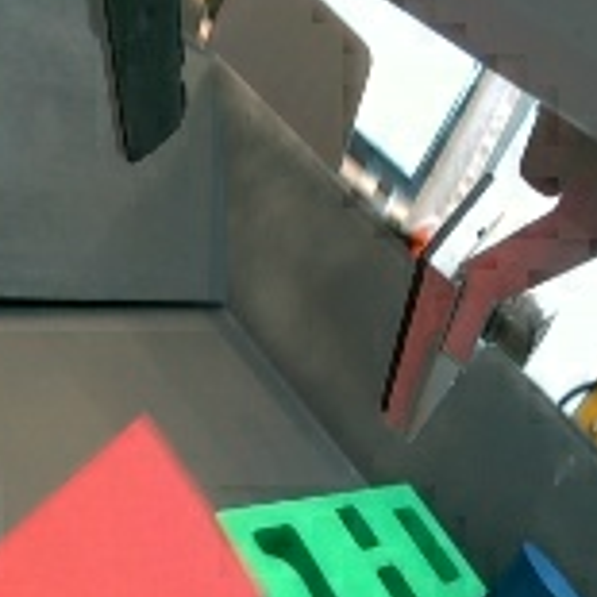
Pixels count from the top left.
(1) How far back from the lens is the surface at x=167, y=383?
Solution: From the lens, the surface at x=167, y=383 is about 46.5 cm away.
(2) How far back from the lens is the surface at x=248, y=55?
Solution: From the lens, the surface at x=248, y=55 is about 163.7 cm away.
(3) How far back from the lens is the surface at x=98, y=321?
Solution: From the lens, the surface at x=98, y=321 is about 46.1 cm away.
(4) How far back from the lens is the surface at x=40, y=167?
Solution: From the lens, the surface at x=40, y=167 is about 43.3 cm away.
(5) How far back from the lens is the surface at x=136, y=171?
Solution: From the lens, the surface at x=136, y=171 is about 53.2 cm away.
